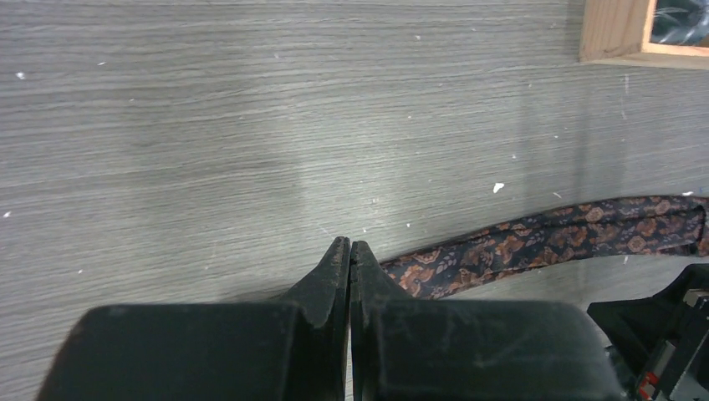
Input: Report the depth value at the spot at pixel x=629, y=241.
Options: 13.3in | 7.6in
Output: 13.3in
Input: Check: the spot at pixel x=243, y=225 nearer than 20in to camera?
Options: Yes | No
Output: Yes
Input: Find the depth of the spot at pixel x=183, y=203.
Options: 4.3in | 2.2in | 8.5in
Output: 8.5in
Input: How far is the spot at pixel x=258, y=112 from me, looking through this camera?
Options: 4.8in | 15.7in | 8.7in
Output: 8.7in
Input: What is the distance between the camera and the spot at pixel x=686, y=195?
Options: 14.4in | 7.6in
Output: 14.4in
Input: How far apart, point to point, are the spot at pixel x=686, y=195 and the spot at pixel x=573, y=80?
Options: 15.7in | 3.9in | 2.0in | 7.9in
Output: 7.9in
